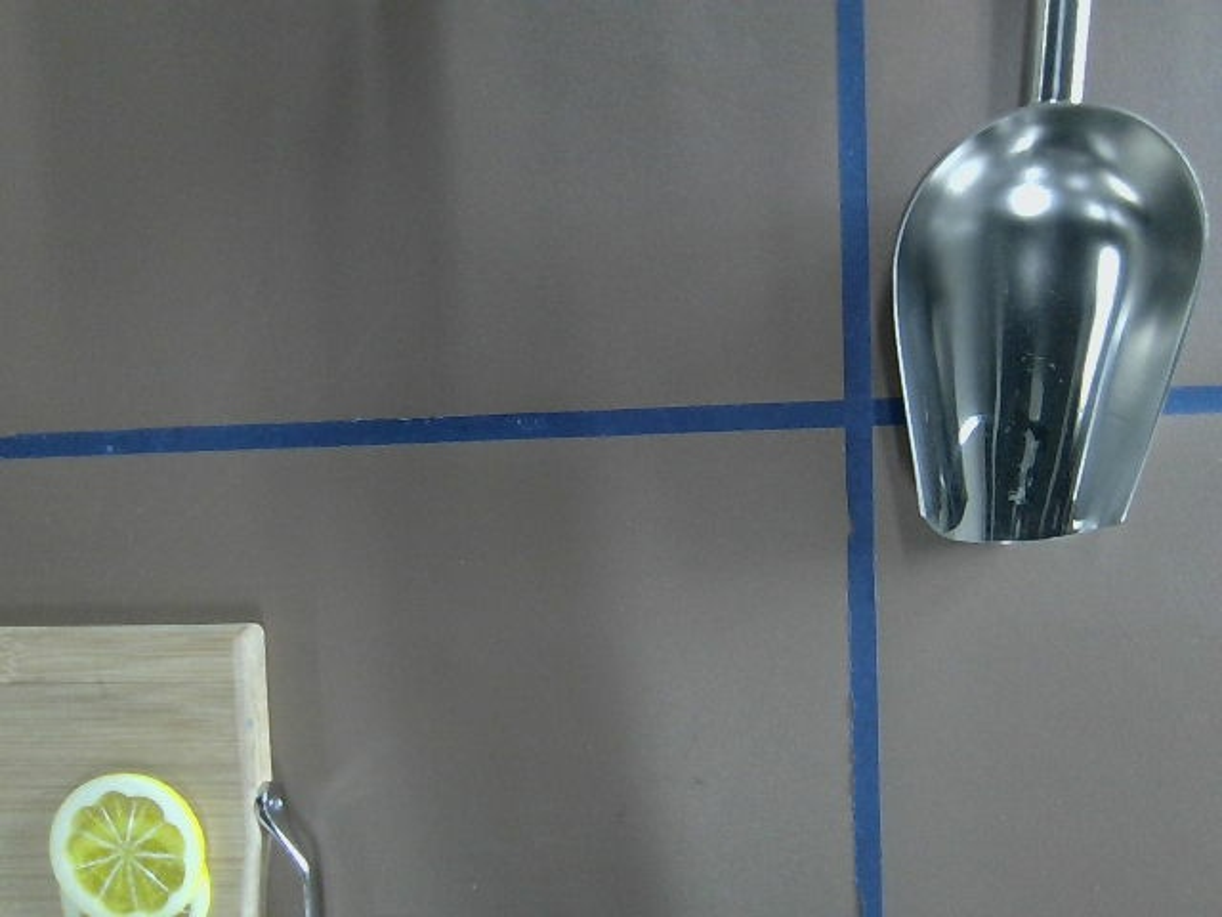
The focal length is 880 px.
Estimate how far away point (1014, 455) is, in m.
0.30
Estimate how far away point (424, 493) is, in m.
0.34
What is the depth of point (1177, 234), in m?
0.28
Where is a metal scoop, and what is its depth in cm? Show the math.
Pixel: (1051, 247)
Edge pixels: (977, 540), (1086, 105)
Span in the image = sqrt((1086 - 977)**2 + (540 - 105)**2) = 448 px
Physical span ~ 14.6 cm
Distance from the camera = focal length * physical span / span in the image = 880 * 14.6 / 448 = 28.7 cm
